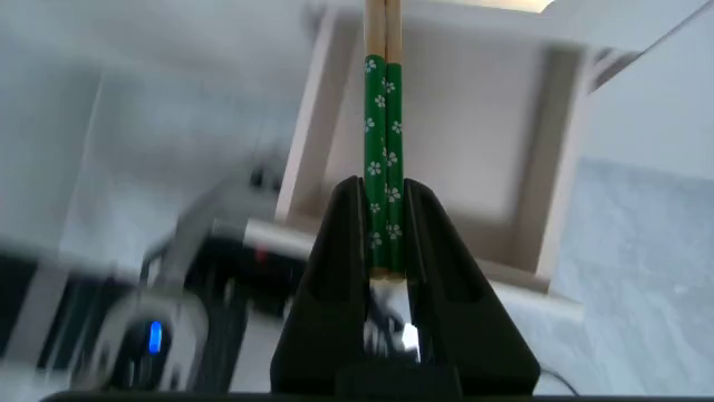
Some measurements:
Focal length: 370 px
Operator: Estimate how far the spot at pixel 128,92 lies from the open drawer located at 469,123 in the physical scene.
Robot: Taking depth into account, the open drawer located at 469,123 and the spot at pixel 128,92 are 100.1 cm apart.
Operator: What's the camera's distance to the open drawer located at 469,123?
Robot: The camera sees the open drawer located at 469,123 at a depth of 55.4 cm.
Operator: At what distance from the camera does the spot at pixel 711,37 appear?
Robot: Looking through the camera, the spot at pixel 711,37 is about 32.9 cm away.
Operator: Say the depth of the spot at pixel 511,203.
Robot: The spot at pixel 511,203 is at a depth of 54.0 cm.
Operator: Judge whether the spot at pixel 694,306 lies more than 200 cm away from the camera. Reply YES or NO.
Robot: NO.
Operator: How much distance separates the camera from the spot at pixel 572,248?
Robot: The z-distance from the camera to the spot at pixel 572,248 is 83.8 cm.
